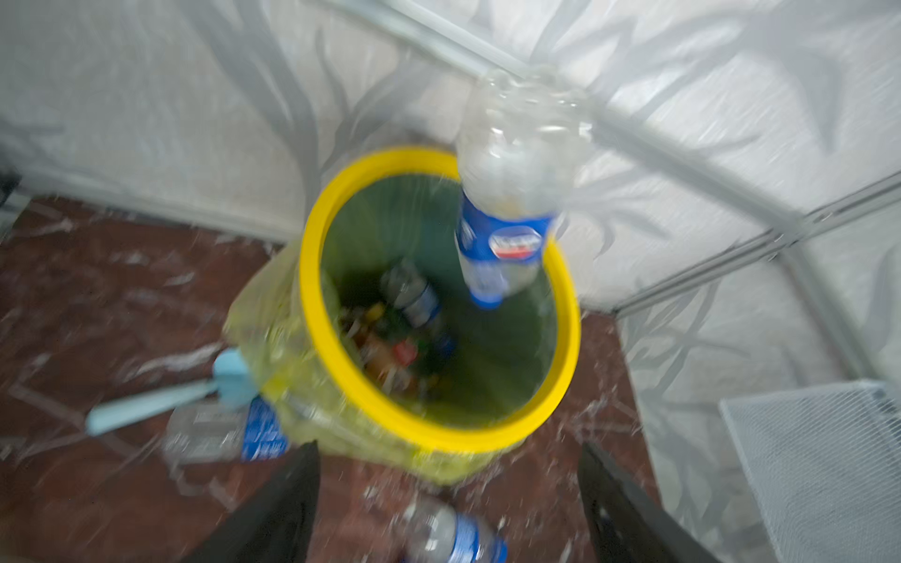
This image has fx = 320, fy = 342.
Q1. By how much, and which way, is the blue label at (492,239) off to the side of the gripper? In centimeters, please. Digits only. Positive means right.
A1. +4.0

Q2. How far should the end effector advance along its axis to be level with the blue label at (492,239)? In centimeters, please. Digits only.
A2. 18.6

